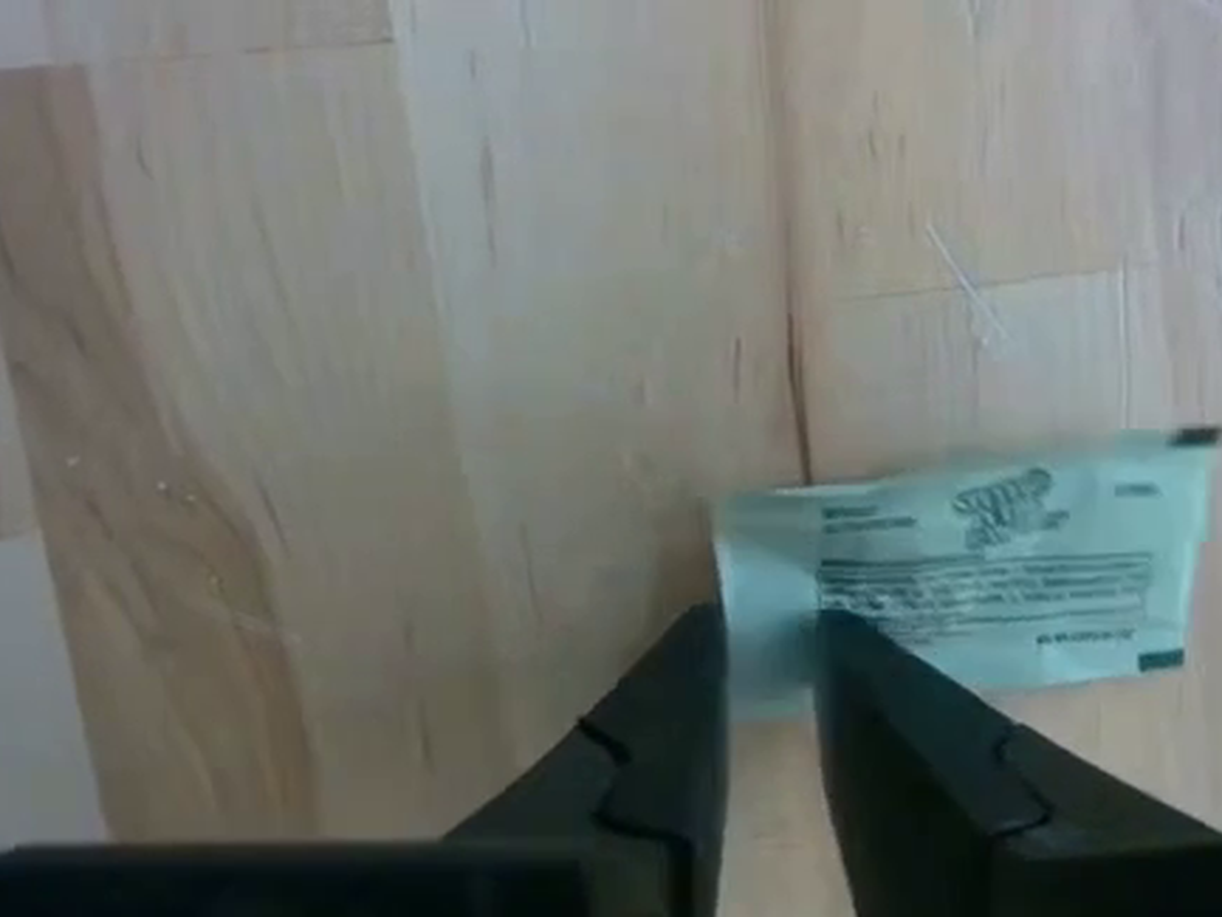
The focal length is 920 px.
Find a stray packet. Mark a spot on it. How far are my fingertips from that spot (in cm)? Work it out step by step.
Where the fingertips would meet: pixel (792, 660), depth ≈ 10.9 cm
Stray packet: pixel (1011, 562), depth ≈ 10.7 cm
Ahead = object depth − fingertip depth = 10.7 − 10.9 = -0.2 cm
Right of the fingertips ≈ 2.6 cm
Down from the fingertips ≈ -1.2 cm
Straight-line distance = √(ahead² + right² + down²) = √((-0.2)² + 2.6² + (-1.2)²) = 2.9 cm
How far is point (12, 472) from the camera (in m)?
0.09
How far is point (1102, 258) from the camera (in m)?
0.11
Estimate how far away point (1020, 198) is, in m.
0.10
